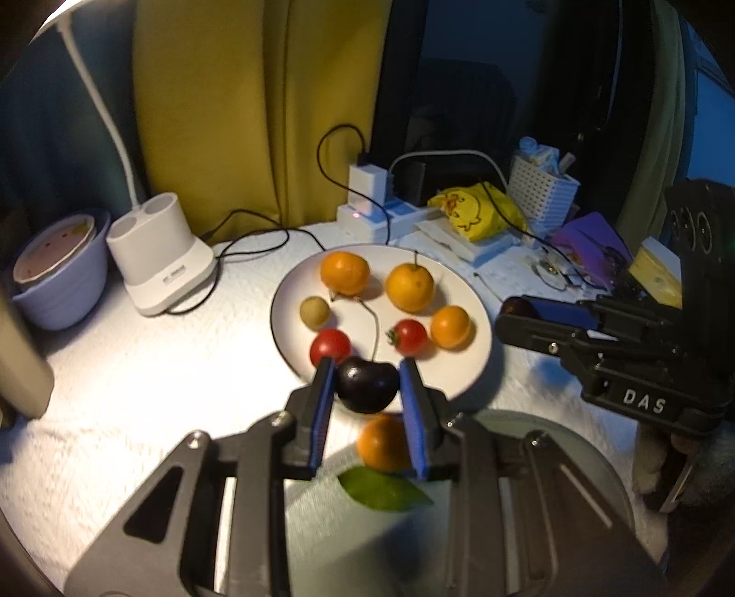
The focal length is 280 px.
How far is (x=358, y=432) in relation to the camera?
0.172 meters

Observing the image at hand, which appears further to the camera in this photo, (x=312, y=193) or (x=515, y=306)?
(x=312, y=193)

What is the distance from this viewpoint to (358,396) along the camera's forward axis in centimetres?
11.1

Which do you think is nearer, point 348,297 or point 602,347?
point 602,347

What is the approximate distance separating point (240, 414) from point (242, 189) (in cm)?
24.4

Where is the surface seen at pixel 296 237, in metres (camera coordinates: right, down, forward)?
(-0.085, -0.074, 0.334)

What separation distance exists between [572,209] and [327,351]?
1.690ft

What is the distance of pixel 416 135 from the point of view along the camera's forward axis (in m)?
0.408

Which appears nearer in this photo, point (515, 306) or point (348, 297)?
point (515, 306)

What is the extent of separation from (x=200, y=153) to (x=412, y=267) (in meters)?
0.244

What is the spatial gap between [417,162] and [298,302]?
0.238m

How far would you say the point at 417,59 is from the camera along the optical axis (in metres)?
0.296

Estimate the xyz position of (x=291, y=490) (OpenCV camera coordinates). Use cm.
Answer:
(-4.4, 11.5, 13.5)

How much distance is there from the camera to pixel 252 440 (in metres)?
0.067

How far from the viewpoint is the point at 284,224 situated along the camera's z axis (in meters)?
0.352

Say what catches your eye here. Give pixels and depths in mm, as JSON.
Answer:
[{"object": "green leaf", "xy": [383, 491], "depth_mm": 139}, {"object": "small tan-green round fruit", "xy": [314, 312], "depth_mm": 214}, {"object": "round white plate", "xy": [483, 316], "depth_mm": 225}, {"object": "round orange mandarin", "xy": [344, 272], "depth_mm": 232}, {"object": "white textured cloth", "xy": [138, 390], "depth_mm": 158}]

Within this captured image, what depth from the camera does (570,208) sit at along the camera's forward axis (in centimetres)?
40.6

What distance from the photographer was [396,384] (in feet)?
0.377
